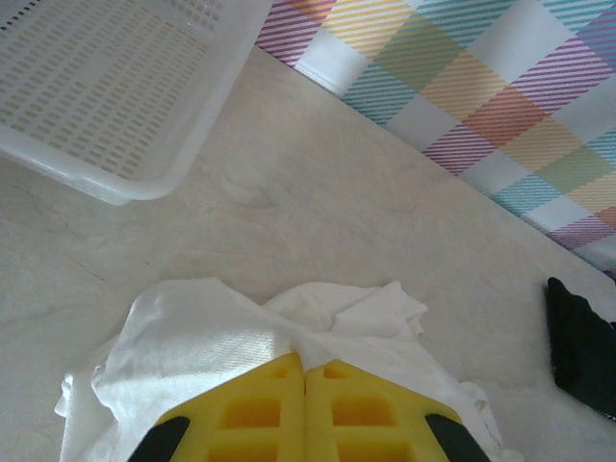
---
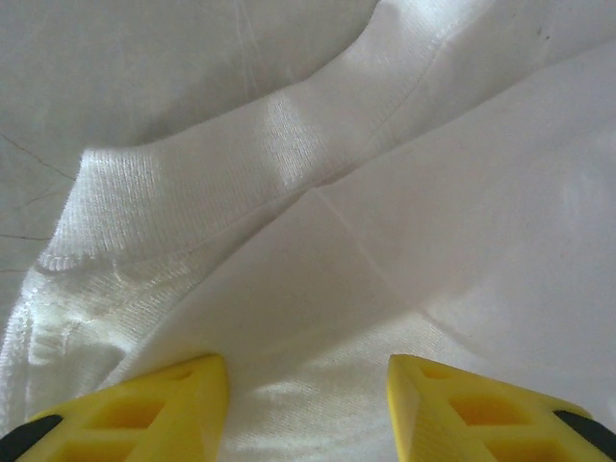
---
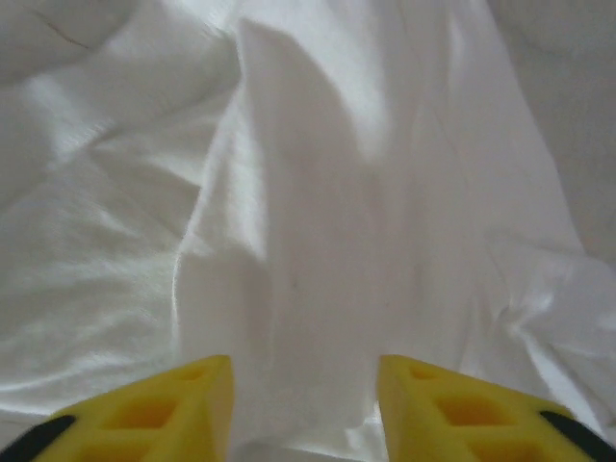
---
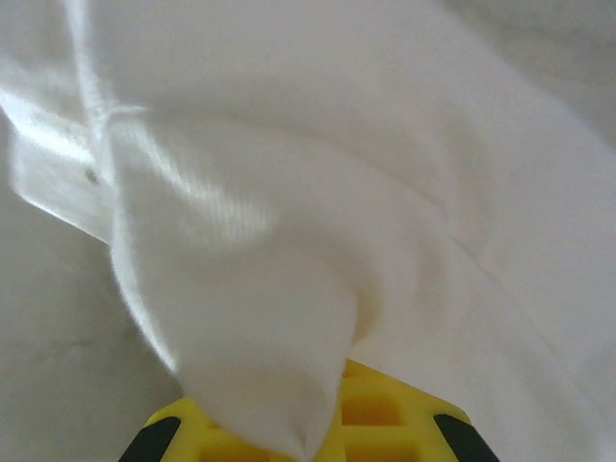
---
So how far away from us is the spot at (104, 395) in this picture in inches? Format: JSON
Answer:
{"estimate_in": 4.0}
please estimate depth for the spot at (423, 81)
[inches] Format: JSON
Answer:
{"estimate_in": 4.9}
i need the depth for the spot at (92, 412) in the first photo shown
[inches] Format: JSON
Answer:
{"estimate_in": 10.9}
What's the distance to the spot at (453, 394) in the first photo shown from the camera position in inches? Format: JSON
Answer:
{"estimate_in": 16.7}
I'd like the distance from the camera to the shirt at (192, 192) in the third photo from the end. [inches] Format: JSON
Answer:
{"estimate_in": 3.3}
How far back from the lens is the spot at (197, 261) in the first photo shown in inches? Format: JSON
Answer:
{"estimate_in": 14.8}
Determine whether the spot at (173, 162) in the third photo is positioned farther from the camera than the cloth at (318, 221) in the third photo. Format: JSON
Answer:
{"estimate": false}
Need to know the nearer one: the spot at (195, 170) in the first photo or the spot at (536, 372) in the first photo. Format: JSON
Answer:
{"estimate": "spot at (195, 170) in the first photo"}
